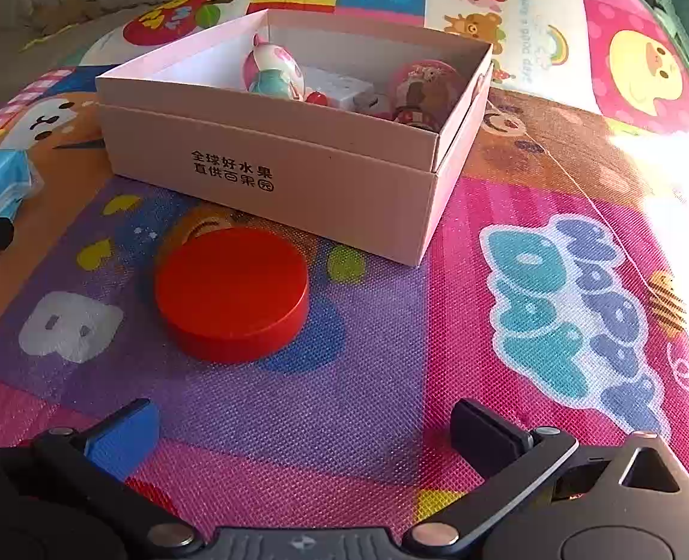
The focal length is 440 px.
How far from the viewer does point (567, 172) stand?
0.955 feet

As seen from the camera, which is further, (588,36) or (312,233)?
(588,36)

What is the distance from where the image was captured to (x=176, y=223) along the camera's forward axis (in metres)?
0.226

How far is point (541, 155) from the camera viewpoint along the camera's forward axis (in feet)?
1.001

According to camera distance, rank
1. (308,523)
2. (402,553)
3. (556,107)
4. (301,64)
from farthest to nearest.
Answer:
(556,107) > (301,64) > (308,523) > (402,553)

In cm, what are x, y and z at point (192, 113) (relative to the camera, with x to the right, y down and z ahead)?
(-7.2, -8.1, 19.7)

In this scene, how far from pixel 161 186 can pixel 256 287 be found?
4.68 inches

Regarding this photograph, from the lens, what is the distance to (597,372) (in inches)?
6.79

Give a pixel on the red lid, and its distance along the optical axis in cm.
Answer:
(232,293), 17.0 cm

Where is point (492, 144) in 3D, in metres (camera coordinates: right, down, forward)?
(0.111, -0.100, 0.309)

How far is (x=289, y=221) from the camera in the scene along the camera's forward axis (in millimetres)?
222

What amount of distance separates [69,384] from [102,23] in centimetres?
131.2

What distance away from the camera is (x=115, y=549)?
0.046 metres

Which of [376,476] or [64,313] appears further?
[64,313]

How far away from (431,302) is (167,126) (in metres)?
0.156

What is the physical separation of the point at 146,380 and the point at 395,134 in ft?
0.460

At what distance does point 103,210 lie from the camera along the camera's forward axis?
23.3cm

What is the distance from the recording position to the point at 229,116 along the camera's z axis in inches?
7.55
